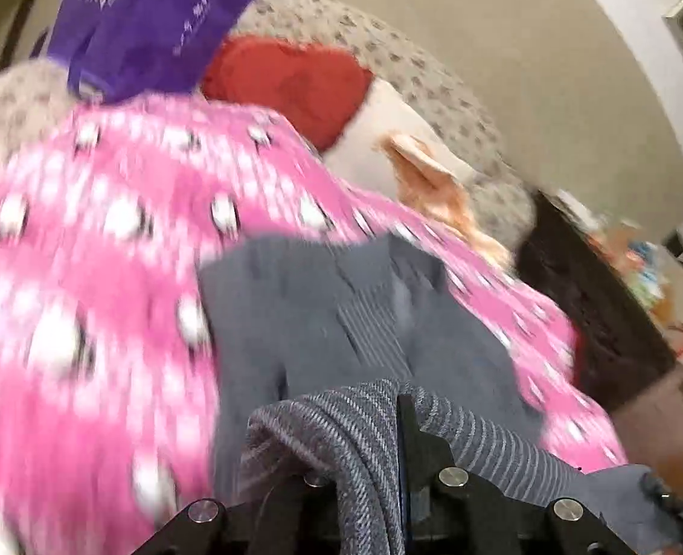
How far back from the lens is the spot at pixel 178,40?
48.0 cm

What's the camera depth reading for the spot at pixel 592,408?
63.4 cm

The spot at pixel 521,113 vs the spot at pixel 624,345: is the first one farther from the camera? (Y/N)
Y

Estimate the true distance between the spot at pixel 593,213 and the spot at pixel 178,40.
188.3 cm

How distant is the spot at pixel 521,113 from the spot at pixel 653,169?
93.4 cm

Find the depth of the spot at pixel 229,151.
40.5 cm

